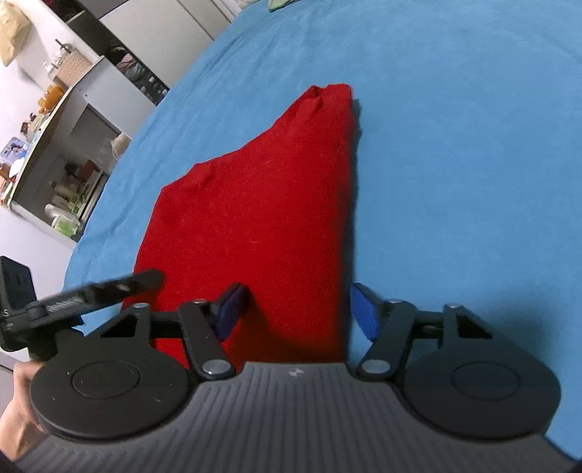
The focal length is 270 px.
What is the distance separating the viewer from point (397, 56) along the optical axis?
244 millimetres

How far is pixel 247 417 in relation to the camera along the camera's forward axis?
0.143 feet

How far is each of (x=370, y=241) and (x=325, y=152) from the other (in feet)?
0.250

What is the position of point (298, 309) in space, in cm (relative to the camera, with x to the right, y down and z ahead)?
(0.2, 3.7, 12.3)

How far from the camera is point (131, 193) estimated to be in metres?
0.385

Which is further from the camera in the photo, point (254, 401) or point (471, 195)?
point (471, 195)

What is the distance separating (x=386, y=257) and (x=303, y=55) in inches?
14.48

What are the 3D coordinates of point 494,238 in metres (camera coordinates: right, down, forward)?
(0.103, 0.005, 0.111)

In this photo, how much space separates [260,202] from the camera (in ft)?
0.586

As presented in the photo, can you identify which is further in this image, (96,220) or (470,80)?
(96,220)

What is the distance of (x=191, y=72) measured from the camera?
27.69 inches

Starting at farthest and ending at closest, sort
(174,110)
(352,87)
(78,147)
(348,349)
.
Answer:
(78,147), (174,110), (352,87), (348,349)

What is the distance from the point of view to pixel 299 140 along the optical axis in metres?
0.186

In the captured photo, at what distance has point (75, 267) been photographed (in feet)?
1.225

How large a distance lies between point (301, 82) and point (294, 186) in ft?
0.668

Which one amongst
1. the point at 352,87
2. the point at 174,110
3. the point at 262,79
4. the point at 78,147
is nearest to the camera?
the point at 352,87

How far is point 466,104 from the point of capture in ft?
0.531

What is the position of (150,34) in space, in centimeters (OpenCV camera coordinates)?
(-62.0, -84.2, 80.0)

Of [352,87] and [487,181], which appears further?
[352,87]

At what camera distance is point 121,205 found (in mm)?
387

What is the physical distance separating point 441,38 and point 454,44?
2.8cm

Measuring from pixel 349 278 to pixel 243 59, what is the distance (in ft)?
1.897

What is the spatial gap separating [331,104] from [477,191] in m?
0.130
